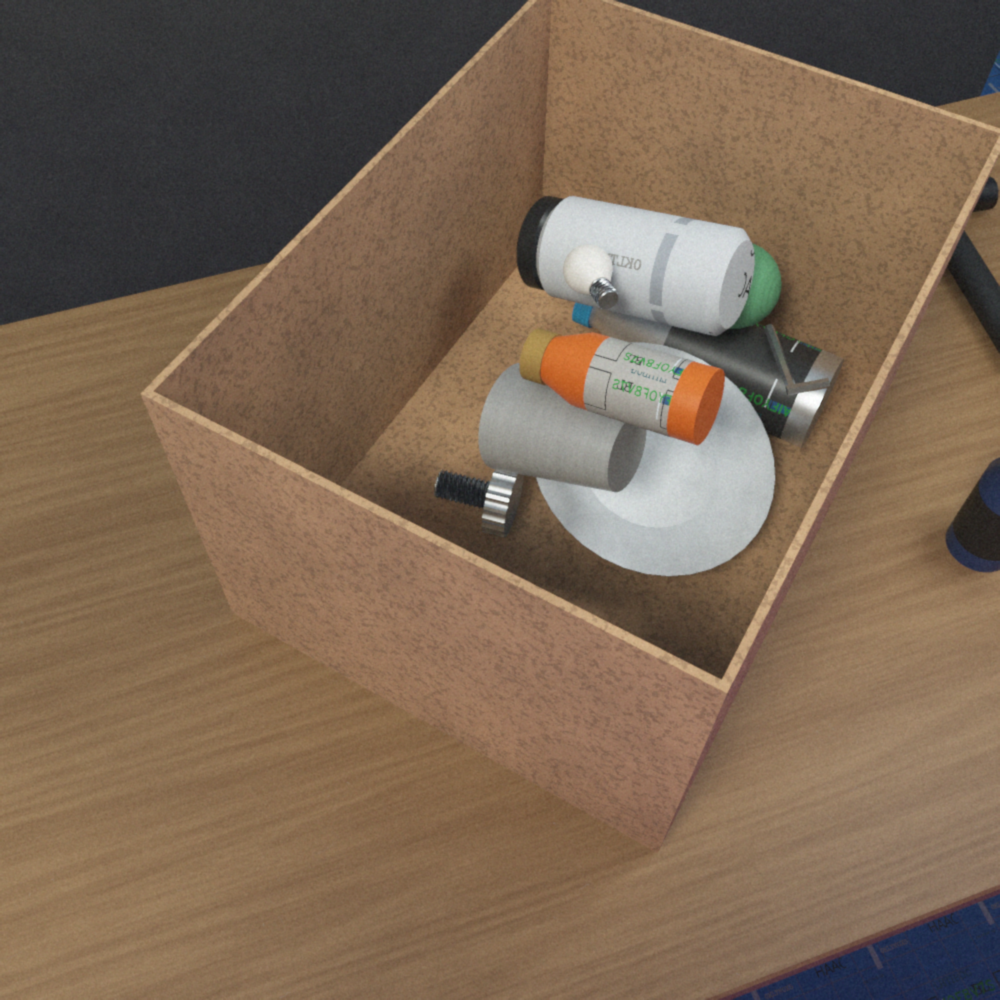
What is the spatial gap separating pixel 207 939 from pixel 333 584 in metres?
0.206

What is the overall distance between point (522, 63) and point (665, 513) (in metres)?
0.309

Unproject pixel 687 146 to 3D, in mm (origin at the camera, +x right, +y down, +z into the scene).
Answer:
(127, -240, 745)

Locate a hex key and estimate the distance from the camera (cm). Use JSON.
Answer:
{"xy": [786, 369], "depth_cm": 70.7}

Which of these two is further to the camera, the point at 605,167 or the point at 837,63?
the point at 837,63

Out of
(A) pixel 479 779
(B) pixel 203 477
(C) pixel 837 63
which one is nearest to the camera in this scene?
(B) pixel 203 477

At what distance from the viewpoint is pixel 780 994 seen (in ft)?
4.266

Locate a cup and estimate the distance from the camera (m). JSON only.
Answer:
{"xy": [555, 437], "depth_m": 0.619}

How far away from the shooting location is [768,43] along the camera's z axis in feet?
3.854

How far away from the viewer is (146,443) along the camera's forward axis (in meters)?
0.773

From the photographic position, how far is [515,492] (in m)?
0.711

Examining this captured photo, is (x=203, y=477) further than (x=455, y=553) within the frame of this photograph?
Yes

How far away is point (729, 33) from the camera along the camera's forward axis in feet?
3.762

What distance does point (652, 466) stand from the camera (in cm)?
71.4

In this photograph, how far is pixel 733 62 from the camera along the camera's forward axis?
2.231 ft

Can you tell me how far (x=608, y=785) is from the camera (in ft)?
1.895

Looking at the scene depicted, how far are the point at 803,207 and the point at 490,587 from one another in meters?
0.405

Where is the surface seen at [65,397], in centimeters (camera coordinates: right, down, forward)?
(-31.6, -7.4, 79.6)

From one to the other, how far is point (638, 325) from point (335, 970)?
0.449 m
